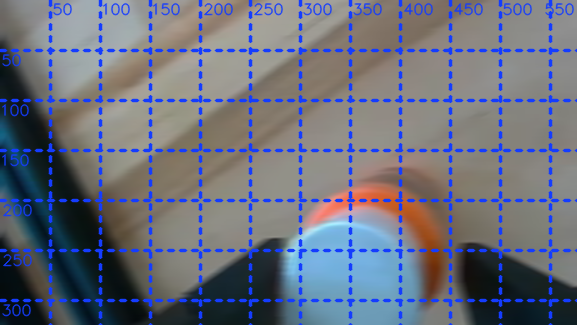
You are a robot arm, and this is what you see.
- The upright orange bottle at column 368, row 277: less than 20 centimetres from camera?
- yes
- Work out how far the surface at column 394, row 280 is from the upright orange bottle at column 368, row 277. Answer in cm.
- 0.5 centimetres
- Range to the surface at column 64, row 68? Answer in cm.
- 21.8 centimetres
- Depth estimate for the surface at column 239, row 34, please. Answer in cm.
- 18.9 centimetres
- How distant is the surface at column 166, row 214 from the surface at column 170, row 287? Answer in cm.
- 3.3 centimetres
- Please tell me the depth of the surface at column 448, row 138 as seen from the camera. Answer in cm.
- 16.5 centimetres
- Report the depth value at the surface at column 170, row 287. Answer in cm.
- 20.8 centimetres
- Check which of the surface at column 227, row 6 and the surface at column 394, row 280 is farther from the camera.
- the surface at column 227, row 6
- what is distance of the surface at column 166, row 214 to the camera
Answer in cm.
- 20.6 centimetres
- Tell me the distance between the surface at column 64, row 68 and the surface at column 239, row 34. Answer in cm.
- 8.7 centimetres
